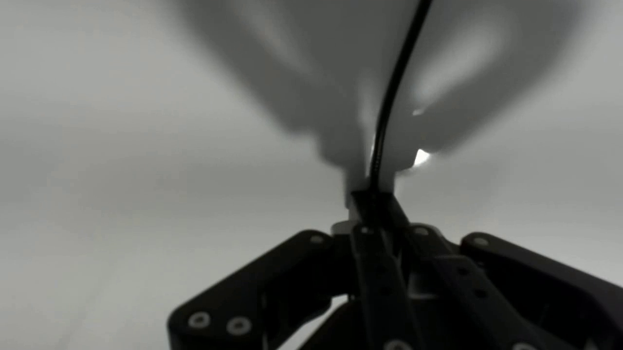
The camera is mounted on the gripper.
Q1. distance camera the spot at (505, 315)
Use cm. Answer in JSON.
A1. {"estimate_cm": 7.9}

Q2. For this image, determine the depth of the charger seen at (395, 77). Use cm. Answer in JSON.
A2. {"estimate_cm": 13.8}

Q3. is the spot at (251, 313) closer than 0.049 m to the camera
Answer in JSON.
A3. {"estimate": false}

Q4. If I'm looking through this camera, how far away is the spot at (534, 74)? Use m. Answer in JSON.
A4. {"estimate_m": 0.133}

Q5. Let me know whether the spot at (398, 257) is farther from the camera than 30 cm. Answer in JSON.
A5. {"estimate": false}

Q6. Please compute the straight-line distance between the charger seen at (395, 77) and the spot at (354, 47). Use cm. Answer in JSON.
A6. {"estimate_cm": 2.0}

